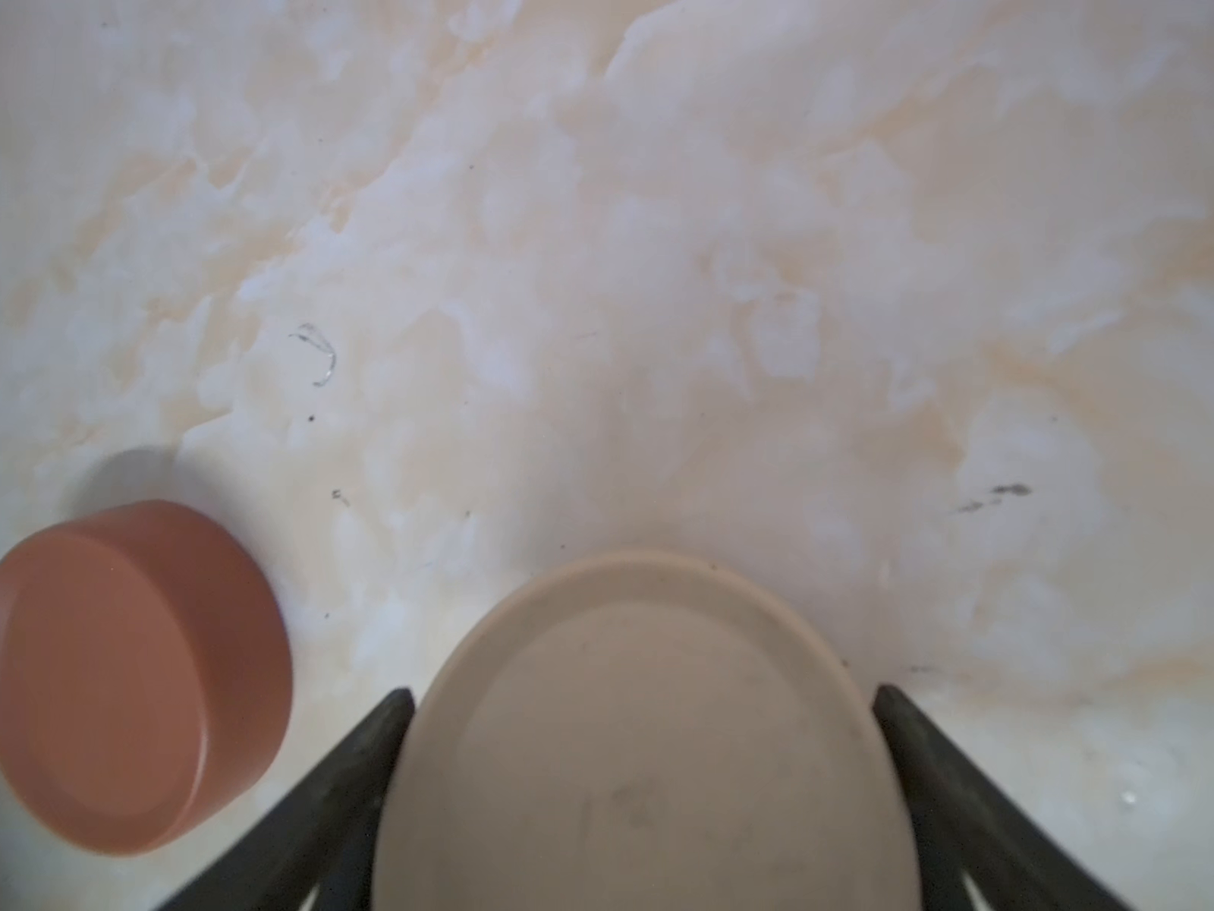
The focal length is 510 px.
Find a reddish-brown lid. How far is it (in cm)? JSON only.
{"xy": [128, 659], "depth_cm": 12.2}
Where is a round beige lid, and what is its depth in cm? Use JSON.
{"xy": [644, 754], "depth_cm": 8.1}
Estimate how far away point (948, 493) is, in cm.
9.9
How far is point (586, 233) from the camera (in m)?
0.110
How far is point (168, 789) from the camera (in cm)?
12.5
